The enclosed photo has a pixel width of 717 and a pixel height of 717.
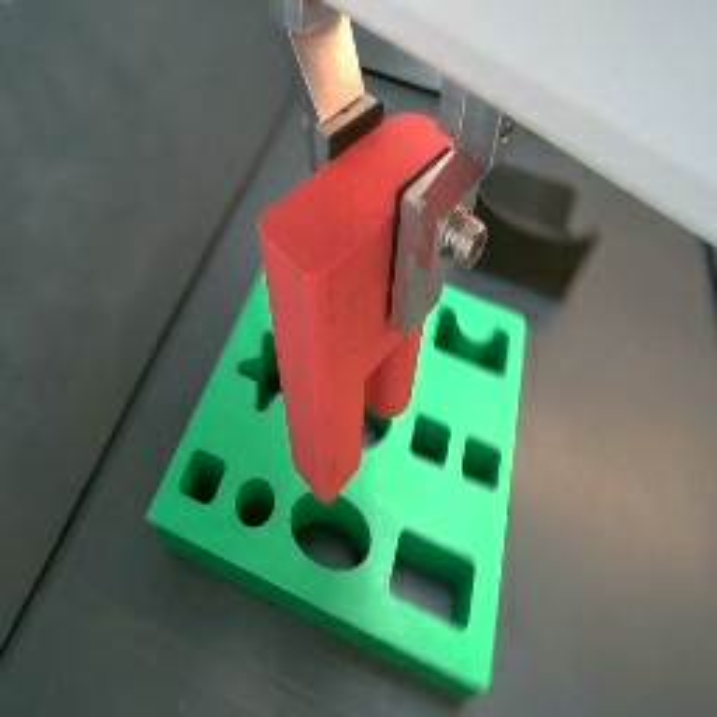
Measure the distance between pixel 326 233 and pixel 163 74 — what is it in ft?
1.34

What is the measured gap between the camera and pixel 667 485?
0.38 metres

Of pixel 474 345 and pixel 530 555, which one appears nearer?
pixel 530 555

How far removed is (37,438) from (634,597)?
0.46 meters

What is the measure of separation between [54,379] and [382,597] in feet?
0.88

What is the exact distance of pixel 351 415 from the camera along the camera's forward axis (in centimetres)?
15.7

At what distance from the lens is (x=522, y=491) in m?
0.37

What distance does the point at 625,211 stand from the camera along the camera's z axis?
0.54 metres

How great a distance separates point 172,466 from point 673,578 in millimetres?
391

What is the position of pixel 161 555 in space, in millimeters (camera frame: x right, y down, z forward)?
(-141, 109, 324)

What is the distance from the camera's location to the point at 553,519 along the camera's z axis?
1.180ft

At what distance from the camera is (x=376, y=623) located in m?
0.27

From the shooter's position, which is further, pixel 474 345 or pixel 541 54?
pixel 474 345

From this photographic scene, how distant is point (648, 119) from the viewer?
2.25 inches

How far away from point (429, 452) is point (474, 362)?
7.8 centimetres

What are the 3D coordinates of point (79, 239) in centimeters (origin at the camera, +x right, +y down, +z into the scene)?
(-21.8, -7.4, 35.1)

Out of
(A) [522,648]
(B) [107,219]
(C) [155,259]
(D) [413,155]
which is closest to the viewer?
(D) [413,155]

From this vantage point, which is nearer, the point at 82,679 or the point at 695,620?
the point at 82,679

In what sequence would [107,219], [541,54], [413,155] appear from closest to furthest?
[541,54]
[413,155]
[107,219]

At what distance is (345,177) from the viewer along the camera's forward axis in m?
0.12

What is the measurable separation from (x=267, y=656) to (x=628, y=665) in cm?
26.1

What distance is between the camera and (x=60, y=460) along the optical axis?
32.4cm

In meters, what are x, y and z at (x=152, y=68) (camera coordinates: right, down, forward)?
(-0.190, -0.212, 0.419)
